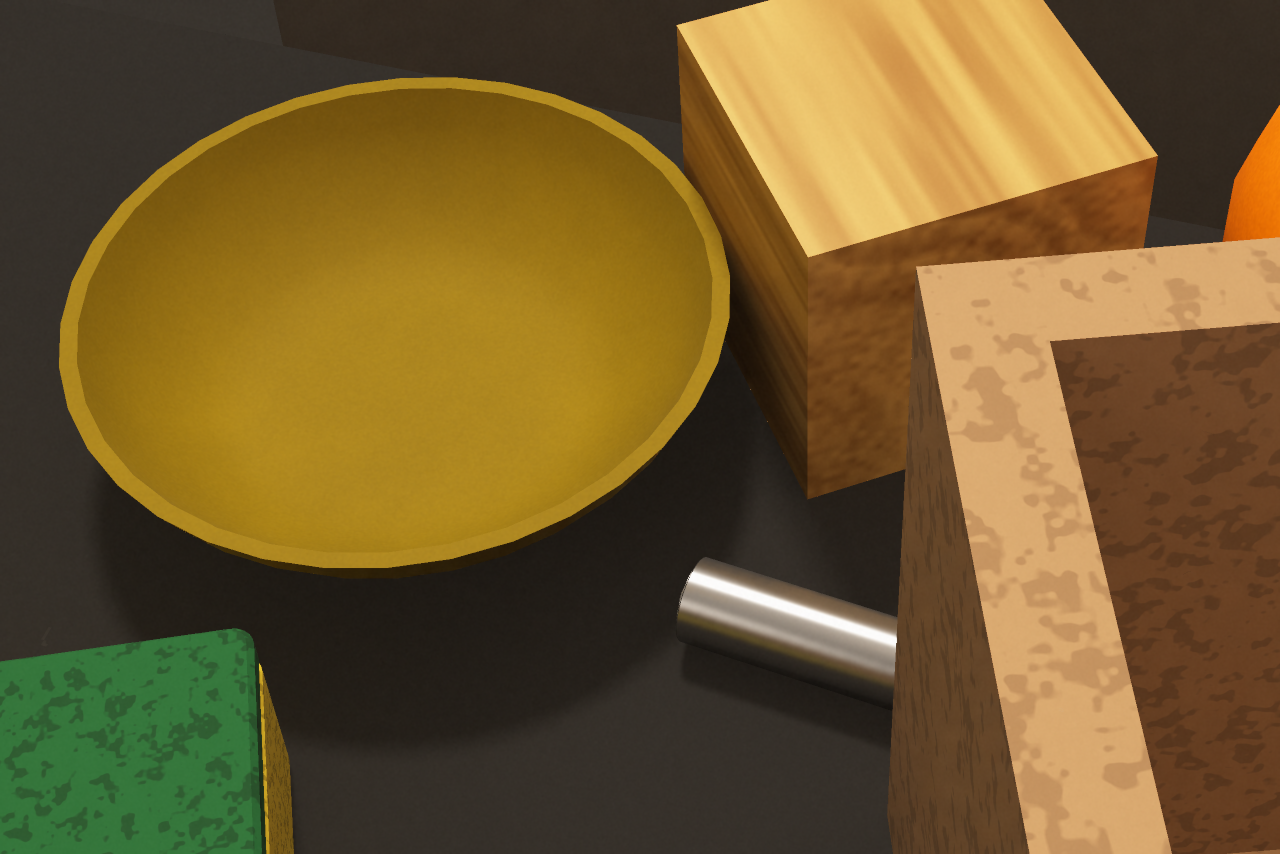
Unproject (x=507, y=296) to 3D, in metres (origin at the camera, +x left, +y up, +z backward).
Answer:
(0.024, 0.024, -0.431)

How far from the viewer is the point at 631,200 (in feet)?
1.383

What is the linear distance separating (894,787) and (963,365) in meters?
0.105

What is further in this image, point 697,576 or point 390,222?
point 390,222

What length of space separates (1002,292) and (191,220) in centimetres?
20.1

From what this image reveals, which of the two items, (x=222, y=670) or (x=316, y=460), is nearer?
(x=222, y=670)

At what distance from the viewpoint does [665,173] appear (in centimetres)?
41.5

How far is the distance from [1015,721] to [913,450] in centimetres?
6.3

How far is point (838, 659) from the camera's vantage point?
0.366 metres

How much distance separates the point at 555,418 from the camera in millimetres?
412

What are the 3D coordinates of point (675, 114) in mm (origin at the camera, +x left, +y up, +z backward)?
(-13, 112, -841)

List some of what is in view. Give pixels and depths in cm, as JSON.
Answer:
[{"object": "bowl", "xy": [395, 326], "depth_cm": 42.8}]

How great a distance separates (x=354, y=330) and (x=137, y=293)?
0.039m

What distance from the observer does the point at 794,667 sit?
370mm

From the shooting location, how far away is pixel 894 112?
0.377 metres

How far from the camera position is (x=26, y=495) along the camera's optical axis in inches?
16.21

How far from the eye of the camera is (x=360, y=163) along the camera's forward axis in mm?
437

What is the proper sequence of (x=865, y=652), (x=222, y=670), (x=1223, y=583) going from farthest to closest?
(x=865, y=652)
(x=222, y=670)
(x=1223, y=583)
